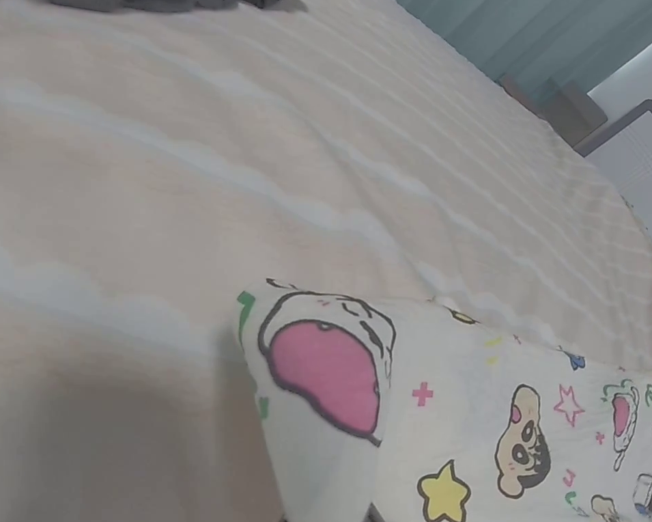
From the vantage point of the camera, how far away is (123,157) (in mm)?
131

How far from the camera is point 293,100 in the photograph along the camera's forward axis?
0.231m

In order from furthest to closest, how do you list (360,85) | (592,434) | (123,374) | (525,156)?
(525,156) > (360,85) > (592,434) > (123,374)

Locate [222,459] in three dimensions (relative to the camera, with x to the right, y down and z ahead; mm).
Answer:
(-31, 57, 91)

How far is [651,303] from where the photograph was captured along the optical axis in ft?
1.979

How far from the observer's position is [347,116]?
0.261 meters

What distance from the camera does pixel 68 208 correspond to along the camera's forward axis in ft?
0.349

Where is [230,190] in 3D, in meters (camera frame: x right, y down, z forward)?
(-0.042, -0.031, 0.152)

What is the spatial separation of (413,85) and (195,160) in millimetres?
369

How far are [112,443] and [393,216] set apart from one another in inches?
7.29

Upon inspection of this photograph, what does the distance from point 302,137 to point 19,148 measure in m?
0.145

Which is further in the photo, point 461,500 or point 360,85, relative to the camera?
point 360,85

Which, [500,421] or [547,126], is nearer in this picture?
[500,421]

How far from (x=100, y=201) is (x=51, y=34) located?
12.5 cm

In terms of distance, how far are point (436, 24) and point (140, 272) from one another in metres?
1.579

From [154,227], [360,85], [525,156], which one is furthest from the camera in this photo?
[525,156]

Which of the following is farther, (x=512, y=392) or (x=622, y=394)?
(x=622, y=394)

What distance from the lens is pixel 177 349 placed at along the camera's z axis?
0.103 meters

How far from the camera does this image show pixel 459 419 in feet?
0.371

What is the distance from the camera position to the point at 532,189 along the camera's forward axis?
51.2 centimetres

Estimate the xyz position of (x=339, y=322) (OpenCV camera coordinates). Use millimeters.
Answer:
(3, 14, 80)

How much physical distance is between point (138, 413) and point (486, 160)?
0.457 meters

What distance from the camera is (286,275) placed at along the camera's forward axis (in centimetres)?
14.3
